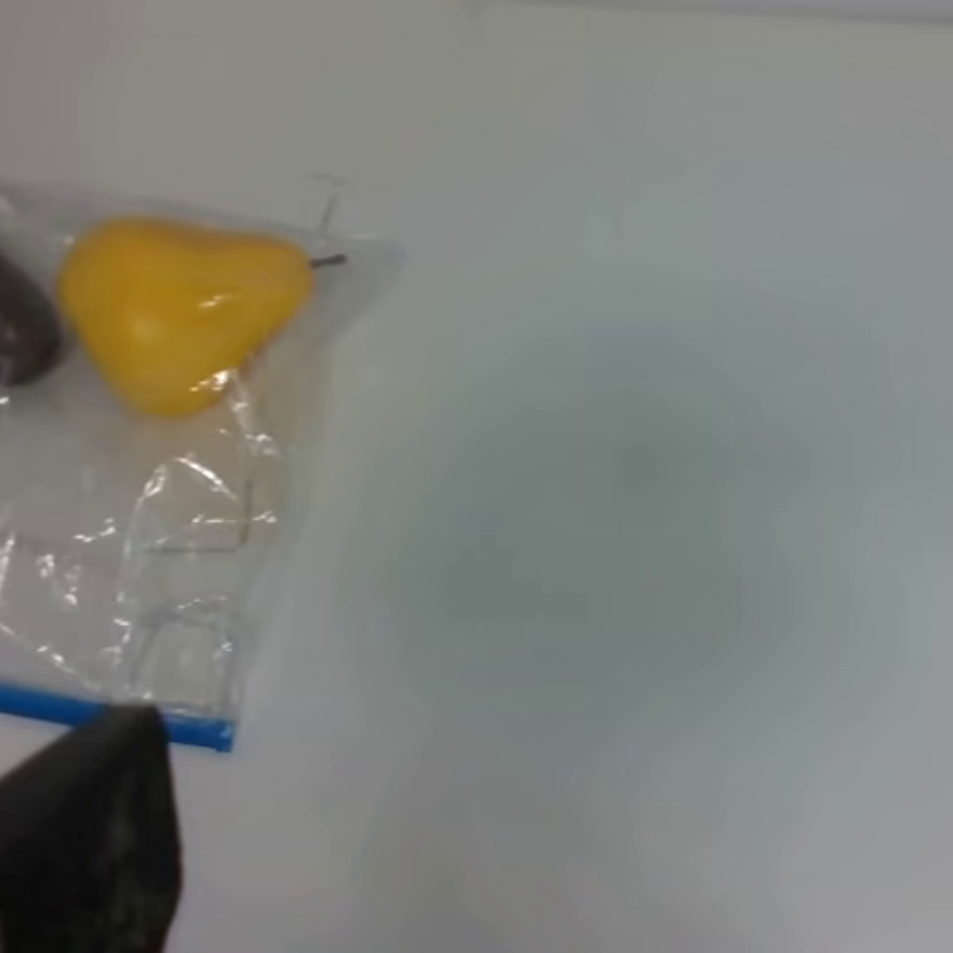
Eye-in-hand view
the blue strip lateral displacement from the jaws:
Left: 133mm
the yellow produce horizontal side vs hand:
Left
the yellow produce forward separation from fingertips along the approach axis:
359mm
